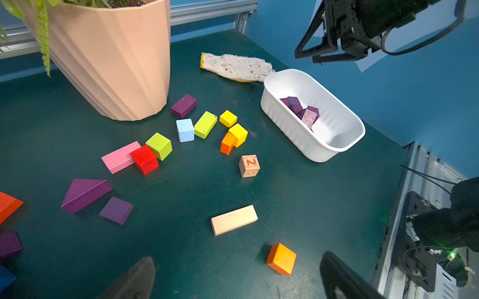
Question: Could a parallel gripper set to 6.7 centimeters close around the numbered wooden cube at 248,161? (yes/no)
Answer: yes

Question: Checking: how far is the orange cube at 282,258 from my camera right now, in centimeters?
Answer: It's roughly 24.1 centimeters from the lens.

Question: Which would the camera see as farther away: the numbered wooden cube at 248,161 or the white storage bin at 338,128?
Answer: The white storage bin is the more distant one.

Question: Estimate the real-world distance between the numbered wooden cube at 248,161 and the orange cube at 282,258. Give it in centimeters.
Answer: The distance is about 15.3 centimeters.

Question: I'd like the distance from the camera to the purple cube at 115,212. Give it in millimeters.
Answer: The camera is 237 millimeters from the purple cube at 115,212.

